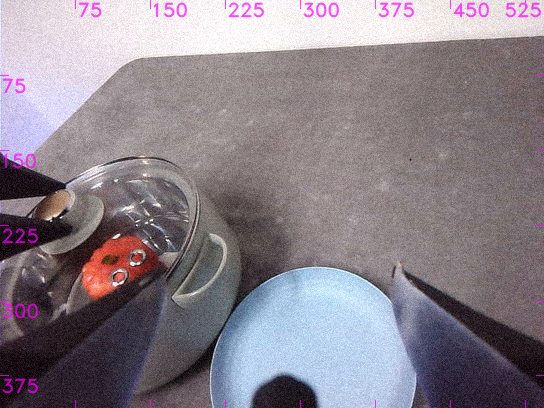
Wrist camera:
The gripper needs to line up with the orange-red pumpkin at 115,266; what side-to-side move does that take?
left by 17.0 centimeters
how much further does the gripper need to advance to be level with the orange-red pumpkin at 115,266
23.5 centimeters
